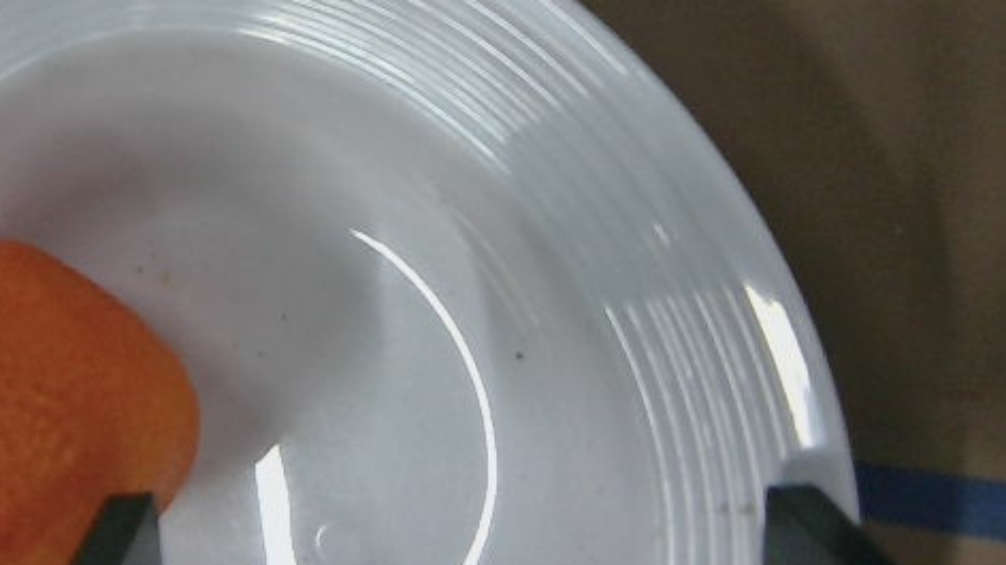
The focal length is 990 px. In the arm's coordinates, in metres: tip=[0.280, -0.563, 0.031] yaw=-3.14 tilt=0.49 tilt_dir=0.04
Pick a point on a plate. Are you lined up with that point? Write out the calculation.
Plate: pixel (484, 314)
Where the gripper would land: (505, 464)
Offset right in the picture ~ -0.002 m
Offset up in the picture ~ 0.029 m
Picture right, in the arm's axes = (cos(yaw), sin(yaw)) = (cos(-3.14), sin(-3.14)) = (-1.000, -0.002)
Picture up, in the arm's axes = (-sin(yaw), cos(yaw)) = (0.002, -1.000)
Move = offset right * picture right + offset up * picture up = -0.002 * (-1.000, -0.002) + 0.029 * (0.002, -1.000) = (0.002, -0.029) m
Goal = tip + move = (0.280, -0.563) + (0.002, -0.029) = (0.282, -0.592) m
Distance to move = sqrt(0.002**2 + (-0.029)**2) = 0.029 m
Lined up (within 0.02 m)? 0.029 >= 0.02, so no
